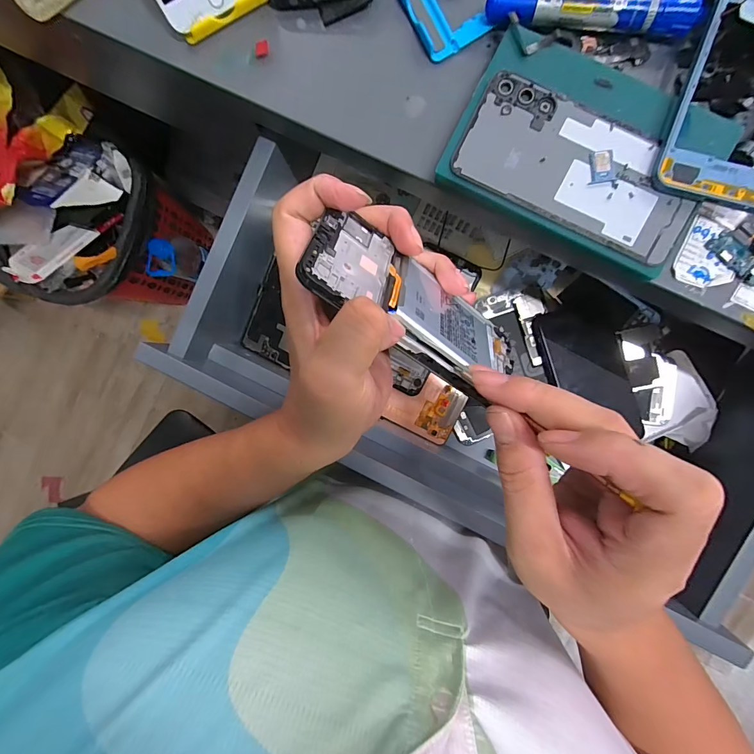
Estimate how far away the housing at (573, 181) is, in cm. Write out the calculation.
Opposite edges: (470, 120), (684, 227)
Physical span parallel to the image plane ≈ 15.8 cm
Span in pixels = √((684 − 470)² + (227 − 120)²) = 239 px
Focal length ≈ 380 px
Distance from the camera = focal length × physical span ÷ span in pixels = 380 × 15.8 ÷ 239 = 25.1 cm
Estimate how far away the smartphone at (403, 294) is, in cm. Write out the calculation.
Opposite edges: (313, 228), (510, 373)
Physical span parallel to the image plane ≈ 14.3 cm
Span in pixels = √((510 − 313)² + (373 − 228)²) = 245 px
Distance from the camera = focal length × physical span ÷ span in pixels = 380 × 14.3 ÷ 245 = 22.2 cm
